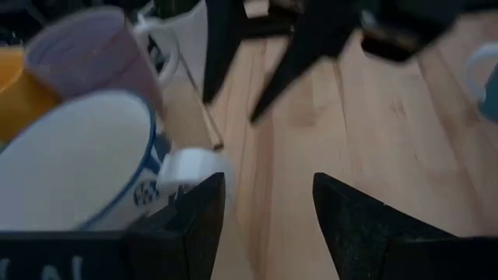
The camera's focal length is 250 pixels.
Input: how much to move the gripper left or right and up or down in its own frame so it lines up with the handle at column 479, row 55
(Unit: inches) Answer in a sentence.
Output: To center the handle at column 479, row 55 on the tool axis, the gripper moves 10.8 in to the right and 2.0 in up.
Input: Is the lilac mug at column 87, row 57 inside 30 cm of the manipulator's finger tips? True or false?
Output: True.
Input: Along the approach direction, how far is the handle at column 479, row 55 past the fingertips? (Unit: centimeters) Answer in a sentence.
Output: The gripper's remaining advance to be level with the handle at column 479, row 55 is 23.5 cm.
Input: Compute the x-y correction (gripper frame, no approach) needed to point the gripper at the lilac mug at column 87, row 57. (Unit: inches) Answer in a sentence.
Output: The alignment correction needed for the lilac mug at column 87, row 57 in the gripper's own frame is 5.0 in to the left and 2.0 in up.
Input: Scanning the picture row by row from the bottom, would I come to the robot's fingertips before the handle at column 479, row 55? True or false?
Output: True.
